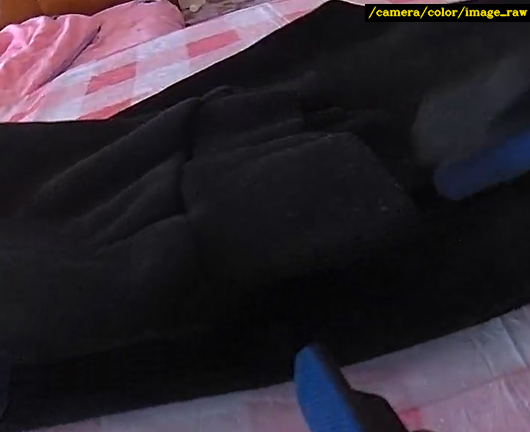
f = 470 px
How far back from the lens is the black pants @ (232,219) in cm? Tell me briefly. Roughly 15.0 centimetres.
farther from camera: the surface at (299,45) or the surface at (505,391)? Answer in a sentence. It would be the surface at (299,45).
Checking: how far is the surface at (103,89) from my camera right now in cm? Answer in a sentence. The surface at (103,89) sits about 44.7 centimetres away.
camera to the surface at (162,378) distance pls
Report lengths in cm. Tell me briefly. 14.5 centimetres, roughly.
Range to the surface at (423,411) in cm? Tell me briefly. About 14.2 centimetres.
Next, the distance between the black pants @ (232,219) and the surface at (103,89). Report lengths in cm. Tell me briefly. About 36.0 centimetres.
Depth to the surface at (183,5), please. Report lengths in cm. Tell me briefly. Roughly 161.7 centimetres from the viewpoint.
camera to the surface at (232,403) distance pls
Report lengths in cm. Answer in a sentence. Its depth is about 16.0 centimetres.
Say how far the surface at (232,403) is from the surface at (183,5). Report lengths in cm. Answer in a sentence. I'd say 171.6 centimetres.
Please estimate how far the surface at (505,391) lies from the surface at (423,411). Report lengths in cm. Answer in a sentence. I'd say 3.3 centimetres.
